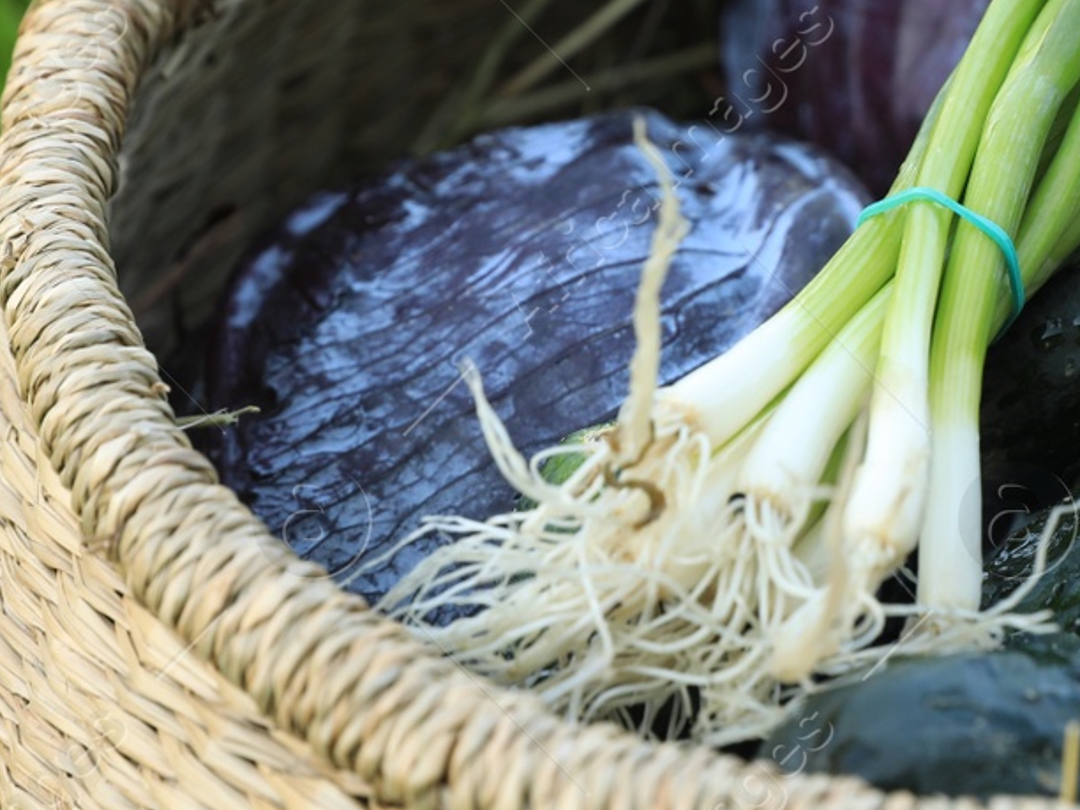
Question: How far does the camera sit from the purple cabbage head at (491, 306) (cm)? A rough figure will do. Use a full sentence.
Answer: The range from the camera to the purple cabbage head at (491, 306) is 65 cm.

